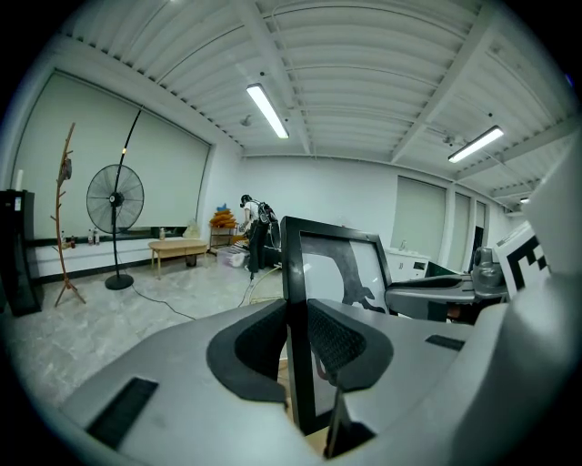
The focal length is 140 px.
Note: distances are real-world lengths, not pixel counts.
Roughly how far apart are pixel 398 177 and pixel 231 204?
4040 millimetres

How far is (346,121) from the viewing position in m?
1.784

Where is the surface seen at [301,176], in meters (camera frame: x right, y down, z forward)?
(0.195, -1.315, 2.995)

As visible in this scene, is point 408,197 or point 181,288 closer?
point 181,288

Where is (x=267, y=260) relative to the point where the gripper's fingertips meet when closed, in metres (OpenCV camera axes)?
(-0.494, 0.473, 2.503)

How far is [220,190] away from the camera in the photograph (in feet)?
9.407

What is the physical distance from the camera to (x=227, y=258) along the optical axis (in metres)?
2.346

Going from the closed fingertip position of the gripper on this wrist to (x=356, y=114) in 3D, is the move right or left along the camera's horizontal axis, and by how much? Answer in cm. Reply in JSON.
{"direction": "right", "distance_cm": 94.7}

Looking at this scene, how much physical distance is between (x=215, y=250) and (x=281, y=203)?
6.074ft

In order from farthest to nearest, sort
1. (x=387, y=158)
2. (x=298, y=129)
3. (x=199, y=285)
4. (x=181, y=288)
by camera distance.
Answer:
(x=387, y=158)
(x=298, y=129)
(x=199, y=285)
(x=181, y=288)

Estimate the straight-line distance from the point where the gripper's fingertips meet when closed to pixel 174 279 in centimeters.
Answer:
218.1

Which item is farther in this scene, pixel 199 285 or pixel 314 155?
pixel 314 155

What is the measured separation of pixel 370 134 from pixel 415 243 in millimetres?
2480

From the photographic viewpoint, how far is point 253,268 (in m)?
2.303

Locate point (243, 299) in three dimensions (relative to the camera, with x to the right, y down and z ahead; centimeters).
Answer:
(-58.8, 78.7, 148.8)

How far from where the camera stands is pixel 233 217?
3.116 metres

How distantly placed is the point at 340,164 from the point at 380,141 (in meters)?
0.960

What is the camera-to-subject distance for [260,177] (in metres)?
3.224

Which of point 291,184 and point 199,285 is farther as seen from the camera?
point 291,184

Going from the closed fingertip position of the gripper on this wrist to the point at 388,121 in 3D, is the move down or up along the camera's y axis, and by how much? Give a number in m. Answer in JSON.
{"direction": "up", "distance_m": 1.745}

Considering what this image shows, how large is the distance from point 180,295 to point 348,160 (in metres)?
3.733

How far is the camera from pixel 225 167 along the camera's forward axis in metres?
2.816

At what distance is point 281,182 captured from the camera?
311.4cm

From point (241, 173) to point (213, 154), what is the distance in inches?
37.76

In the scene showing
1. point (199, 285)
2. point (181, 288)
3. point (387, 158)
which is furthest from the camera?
point (387, 158)

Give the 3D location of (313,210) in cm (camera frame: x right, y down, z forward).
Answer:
(44.7, -50.5, 297.1)

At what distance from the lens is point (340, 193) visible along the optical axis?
2.806 m
